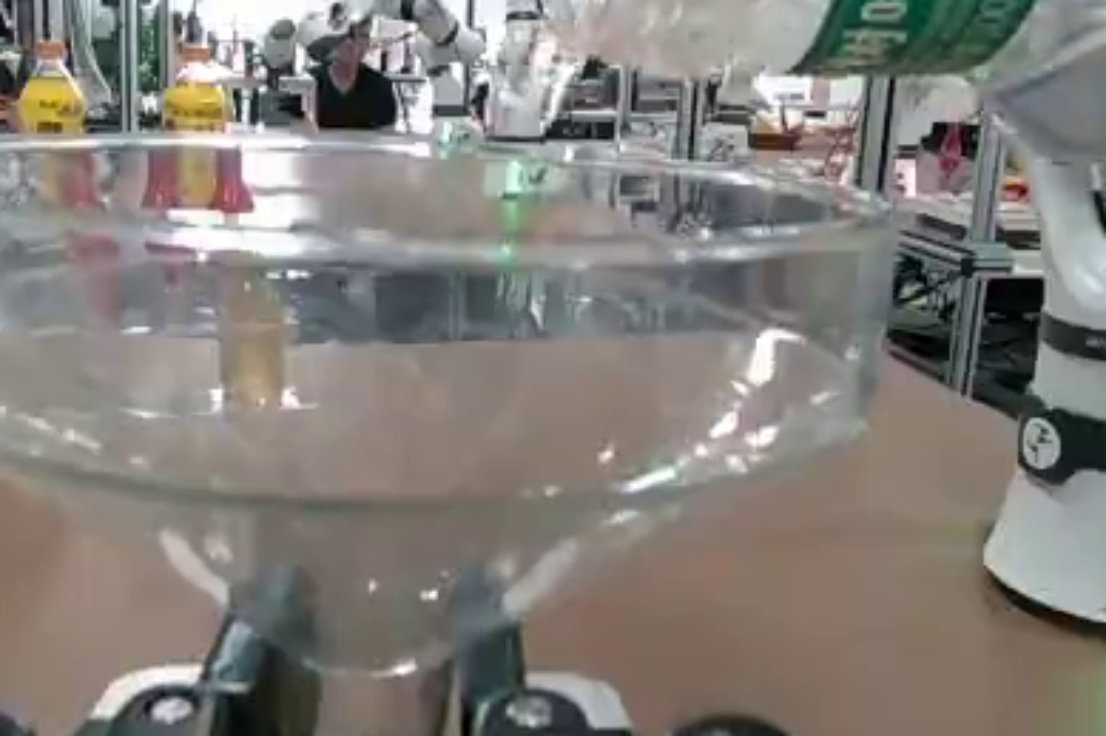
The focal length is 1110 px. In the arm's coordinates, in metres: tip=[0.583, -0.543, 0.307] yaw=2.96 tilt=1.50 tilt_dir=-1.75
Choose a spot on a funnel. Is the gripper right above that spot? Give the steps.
Funnel: pixel (390, 382)
Where the gripper would land: below the picture
Error right in the picture ≈ 0.004 m
Error up in the picture ≈ -0.051 m (as if seen from straight overhead; perspective puts the point's pixel above the landing spot)
Picture right, in the arm's axes = (cos(yaw), sin(yaw)) = (cos(2.96), sin(2.96)) = (-0.984, 0.181)
Picture up, in the arm's axes = (-sin(yaw), cos(yaw)) = (-0.181, -0.984)
Move = error right × picture right + error up × picture up = 0.004 × (-0.984, 0.181) + (-0.051) × (-0.181, -0.984) = (0.005, 0.051) m
Target = tip + move = (0.583, -0.543) + (0.005, 0.051) = (0.588, -0.492) m
Distance to move = √(0.005² + 0.051²) = 0.051 m
Lined up (within 0.02 m)? 0.051 ≥ 0.02, so no
